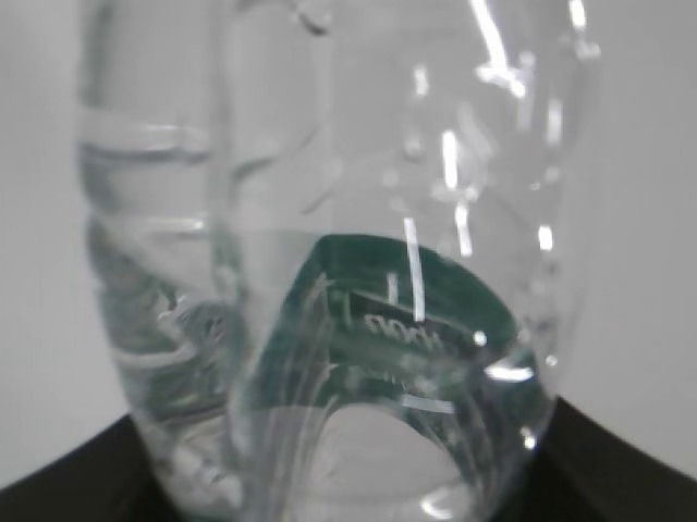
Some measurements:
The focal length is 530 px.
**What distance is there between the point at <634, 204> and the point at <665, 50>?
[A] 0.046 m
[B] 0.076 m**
B

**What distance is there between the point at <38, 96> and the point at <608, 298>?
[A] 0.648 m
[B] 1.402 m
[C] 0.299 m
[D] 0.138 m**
C

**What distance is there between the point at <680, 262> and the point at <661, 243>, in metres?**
0.012 m

